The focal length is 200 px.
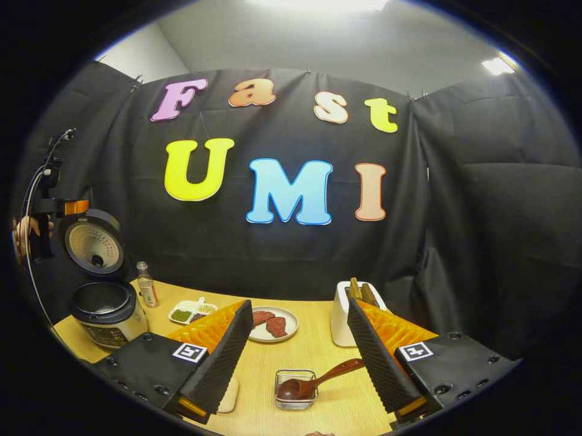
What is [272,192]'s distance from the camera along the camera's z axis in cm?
79.5

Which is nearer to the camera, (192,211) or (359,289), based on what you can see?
(359,289)

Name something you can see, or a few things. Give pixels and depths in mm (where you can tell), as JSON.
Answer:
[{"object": "small wire basket", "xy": [296, 393]}, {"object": "white holder", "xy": [344, 315]}, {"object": "little bottle", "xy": [147, 292], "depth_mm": 494}, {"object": "wooden table", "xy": [305, 351], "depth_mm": 411}, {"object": "rice cooker", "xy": [108, 309]}]

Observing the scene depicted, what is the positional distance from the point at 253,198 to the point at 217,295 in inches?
18.76

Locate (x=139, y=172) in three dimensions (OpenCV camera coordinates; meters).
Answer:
(-0.720, -0.243, 0.695)

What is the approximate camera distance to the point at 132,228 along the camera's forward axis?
2.302ft

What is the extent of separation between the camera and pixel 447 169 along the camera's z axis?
0.71 metres

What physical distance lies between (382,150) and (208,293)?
110.6 centimetres

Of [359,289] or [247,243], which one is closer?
[359,289]

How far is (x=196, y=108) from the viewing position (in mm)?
741

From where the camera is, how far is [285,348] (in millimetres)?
423

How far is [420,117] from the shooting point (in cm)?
85.2

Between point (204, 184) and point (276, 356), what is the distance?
74.2 cm

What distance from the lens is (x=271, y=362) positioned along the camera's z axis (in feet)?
1.18

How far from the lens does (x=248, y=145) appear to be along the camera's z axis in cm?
79.2

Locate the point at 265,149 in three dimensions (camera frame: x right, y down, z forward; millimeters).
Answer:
(-111, -335, 801)

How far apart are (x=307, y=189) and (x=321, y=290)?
50.7 centimetres
